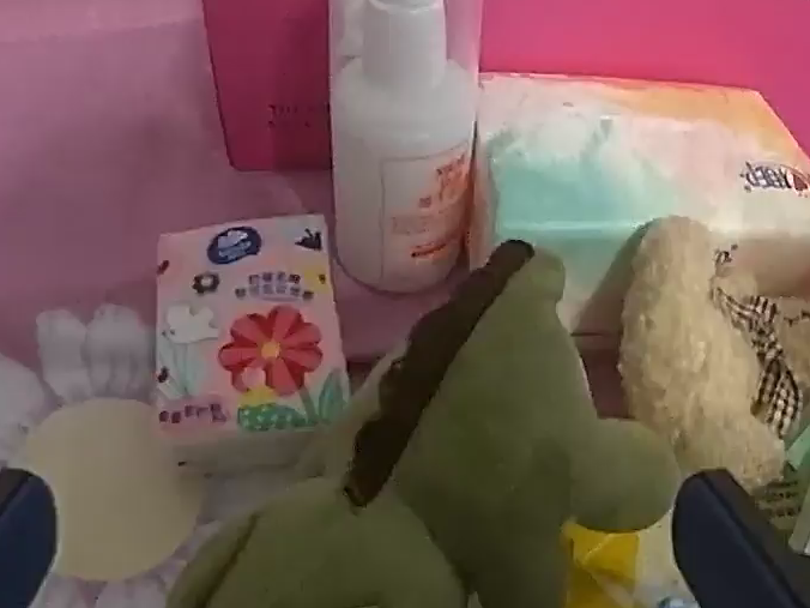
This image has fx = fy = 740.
> Which horizontal direction in the frame leads the tissue pack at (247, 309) to the beige teddy bear? Answer in JSON.
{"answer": "right"}
> Is the tissue pack narrow enough to be grasped by fingers that can open only to 3 cm? Answer in JSON.
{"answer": false}
